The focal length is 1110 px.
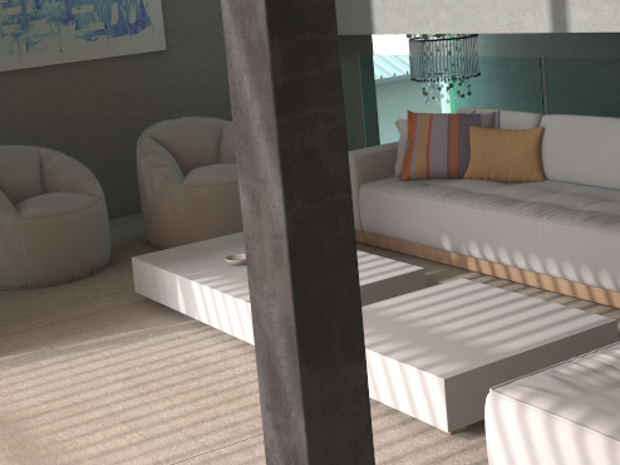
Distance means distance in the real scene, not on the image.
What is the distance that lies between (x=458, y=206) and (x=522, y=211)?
17.8 inches

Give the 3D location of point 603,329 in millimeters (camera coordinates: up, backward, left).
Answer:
(-372, -4523, -1144)

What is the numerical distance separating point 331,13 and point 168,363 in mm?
3785

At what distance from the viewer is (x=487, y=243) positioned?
6.03 meters

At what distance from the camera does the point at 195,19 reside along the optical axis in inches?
338

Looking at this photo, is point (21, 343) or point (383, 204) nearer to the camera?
point (21, 343)

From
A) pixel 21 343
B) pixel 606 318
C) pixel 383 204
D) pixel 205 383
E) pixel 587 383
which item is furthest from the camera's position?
pixel 383 204

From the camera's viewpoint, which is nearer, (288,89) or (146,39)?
(288,89)

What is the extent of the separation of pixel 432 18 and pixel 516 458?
4.85m

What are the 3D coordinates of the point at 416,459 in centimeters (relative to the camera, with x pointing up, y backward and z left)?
(-79, -405, -37)

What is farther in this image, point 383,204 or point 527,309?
point 383,204

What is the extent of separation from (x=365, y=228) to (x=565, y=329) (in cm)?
256

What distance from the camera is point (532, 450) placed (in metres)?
3.43

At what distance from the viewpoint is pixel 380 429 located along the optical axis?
14.2ft

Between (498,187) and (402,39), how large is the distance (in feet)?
12.5

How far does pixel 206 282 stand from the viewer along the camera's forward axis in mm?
5573

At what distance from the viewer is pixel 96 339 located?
18.4ft

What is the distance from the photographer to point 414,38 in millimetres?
9424

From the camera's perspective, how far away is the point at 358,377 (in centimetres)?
171

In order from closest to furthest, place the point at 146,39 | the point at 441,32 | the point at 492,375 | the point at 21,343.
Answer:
the point at 492,375 < the point at 21,343 < the point at 441,32 < the point at 146,39

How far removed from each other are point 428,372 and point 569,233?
5.52 ft

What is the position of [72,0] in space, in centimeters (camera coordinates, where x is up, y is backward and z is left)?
(170, -795, 175)

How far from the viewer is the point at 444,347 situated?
14.4 feet
